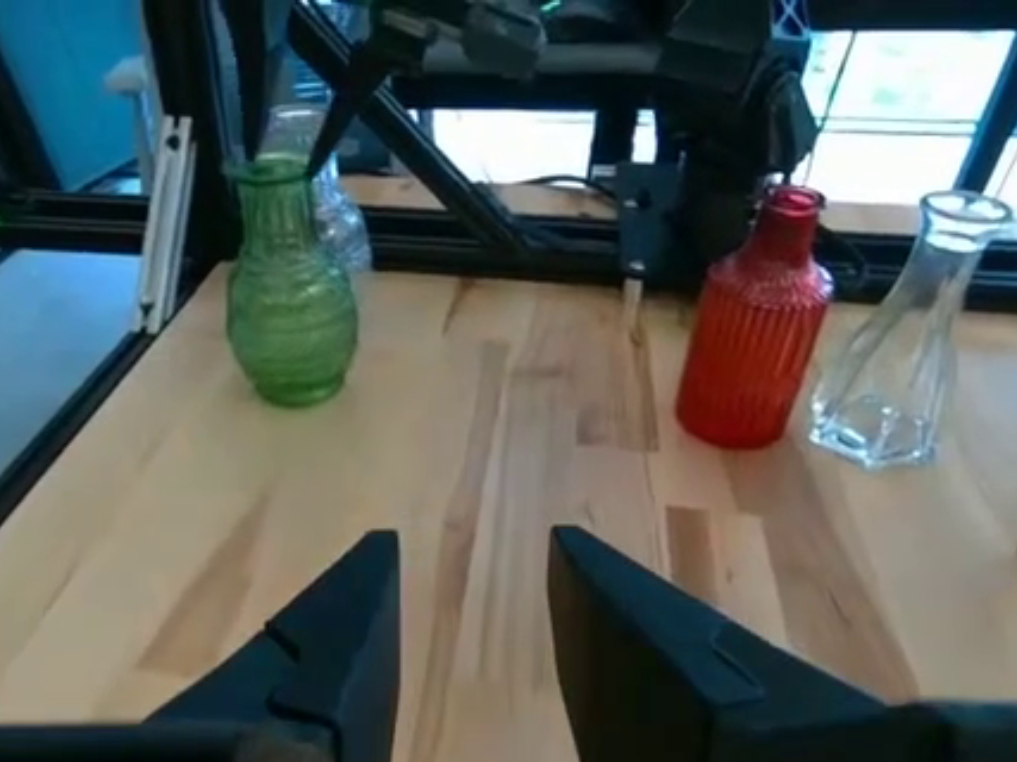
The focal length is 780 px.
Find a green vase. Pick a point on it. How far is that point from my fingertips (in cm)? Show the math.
Where the fingertips would meet: pixel (478, 561), depth: about 10.9 cm
Green vase: pixel (289, 322), depth: about 40.9 cm
Ahead = object depth - fingertip depth = 40.9 - 10.9 = 30.0 cm
Right of the fingertips: about -7.1 cm
Down from the fingertips: about -7.5 cm
Distance = sqrt(ahead^2 + right^2 + down^2) = sqrt(30.0^2 + (-7.1)^2 + (-7.5)^2) = 31.7 cm
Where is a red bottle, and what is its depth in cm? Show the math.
Location: (765, 294)
Opposite edges: (716, 445), (801, 189)
Size in the image = sqrt((801 - 716)^2 + (445 - 189)^2) = 270 px
True size: about 13.2 cm
Distance = focal length * true size / size in the image = 780 * 13.2 / 270 = 38.1 cm
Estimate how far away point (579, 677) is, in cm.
8.8
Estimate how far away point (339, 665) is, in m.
0.07
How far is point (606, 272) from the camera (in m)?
0.55
